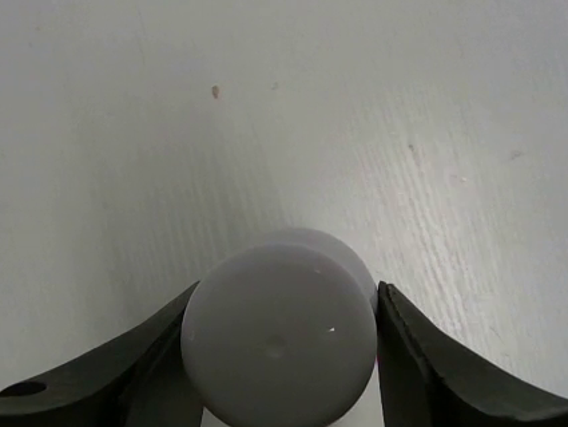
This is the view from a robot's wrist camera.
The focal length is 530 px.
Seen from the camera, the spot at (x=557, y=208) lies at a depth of 10 in.
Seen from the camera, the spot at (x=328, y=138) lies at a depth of 10 in.
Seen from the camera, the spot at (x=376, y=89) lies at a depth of 10 in.
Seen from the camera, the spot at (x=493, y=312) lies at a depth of 10 in.
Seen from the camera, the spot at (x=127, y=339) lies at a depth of 4 in.
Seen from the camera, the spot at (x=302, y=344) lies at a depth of 4 in.
